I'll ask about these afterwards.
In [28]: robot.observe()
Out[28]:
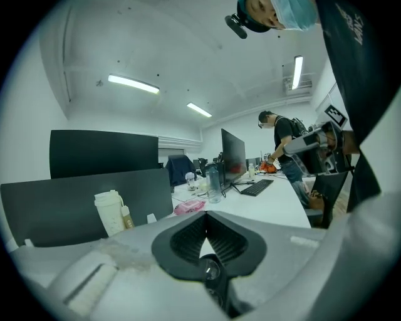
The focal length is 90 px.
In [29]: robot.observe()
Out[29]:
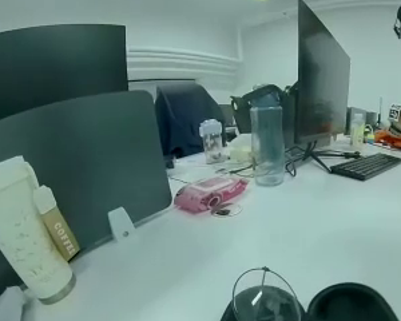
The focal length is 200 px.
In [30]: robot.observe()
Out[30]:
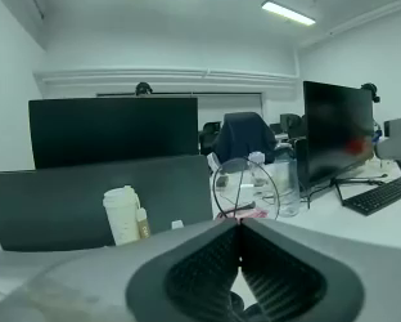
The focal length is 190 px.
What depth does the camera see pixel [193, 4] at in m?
2.7
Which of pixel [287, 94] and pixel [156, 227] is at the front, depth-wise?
pixel [156, 227]
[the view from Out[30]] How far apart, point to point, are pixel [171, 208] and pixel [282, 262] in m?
0.6
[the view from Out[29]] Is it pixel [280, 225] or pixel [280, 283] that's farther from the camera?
pixel [280, 225]
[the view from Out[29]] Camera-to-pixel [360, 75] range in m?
2.4
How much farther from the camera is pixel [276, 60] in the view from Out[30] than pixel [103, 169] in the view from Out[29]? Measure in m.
3.1
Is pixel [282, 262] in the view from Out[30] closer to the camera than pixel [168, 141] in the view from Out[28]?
Yep.
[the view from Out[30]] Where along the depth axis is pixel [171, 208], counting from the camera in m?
0.6
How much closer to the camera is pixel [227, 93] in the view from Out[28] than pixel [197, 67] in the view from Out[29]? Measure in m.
0.9
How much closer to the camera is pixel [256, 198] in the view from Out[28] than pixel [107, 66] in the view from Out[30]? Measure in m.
2.1
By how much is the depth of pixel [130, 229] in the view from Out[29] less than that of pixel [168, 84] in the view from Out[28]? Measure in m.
1.8
